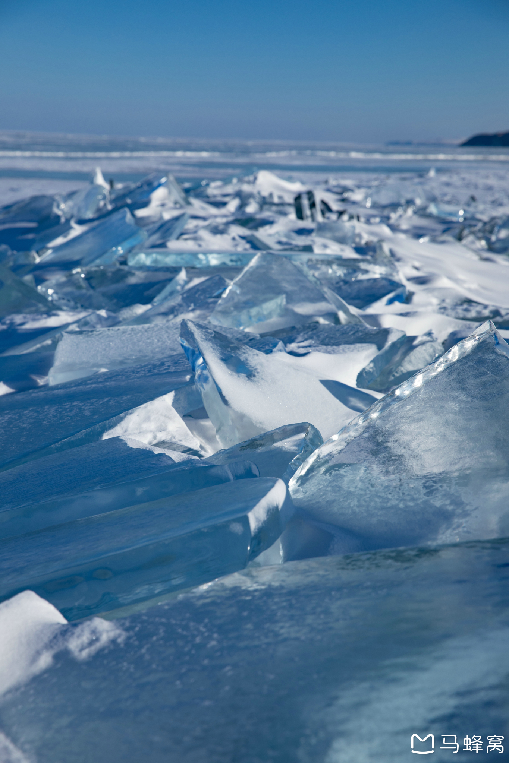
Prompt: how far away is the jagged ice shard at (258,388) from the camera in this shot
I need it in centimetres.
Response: It's about 237.5 centimetres away.

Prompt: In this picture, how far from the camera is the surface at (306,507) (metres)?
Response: It's about 1.890 metres away.

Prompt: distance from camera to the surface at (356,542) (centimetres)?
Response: Roughly 178.8 centimetres from the viewpoint.

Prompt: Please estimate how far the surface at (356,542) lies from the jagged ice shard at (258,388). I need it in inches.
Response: About 29.0 inches, straight-line.

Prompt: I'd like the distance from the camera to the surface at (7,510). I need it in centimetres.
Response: About 196.7 centimetres from the camera.

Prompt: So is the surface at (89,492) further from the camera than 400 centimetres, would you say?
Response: no

